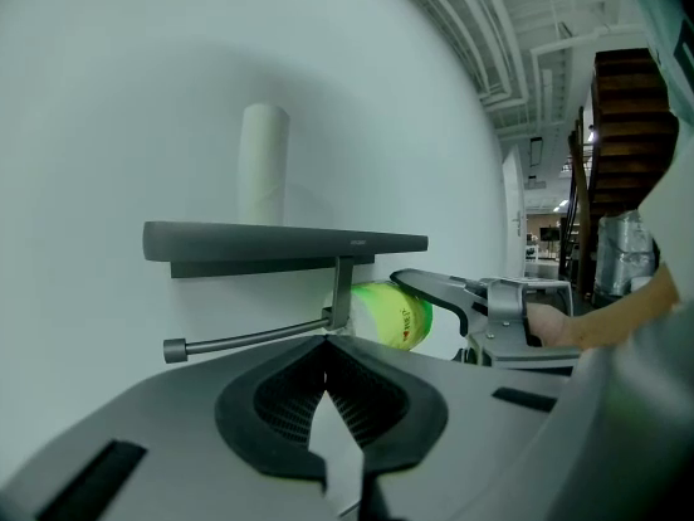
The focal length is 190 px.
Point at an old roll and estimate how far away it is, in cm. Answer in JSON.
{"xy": [265, 161], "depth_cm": 13.2}
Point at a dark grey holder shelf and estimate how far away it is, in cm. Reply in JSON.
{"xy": [283, 244], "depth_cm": 11.5}
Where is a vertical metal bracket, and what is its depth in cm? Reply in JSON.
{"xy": [340, 287], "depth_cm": 16.2}
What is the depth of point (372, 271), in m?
0.305
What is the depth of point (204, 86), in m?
0.149
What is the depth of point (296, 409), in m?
0.073
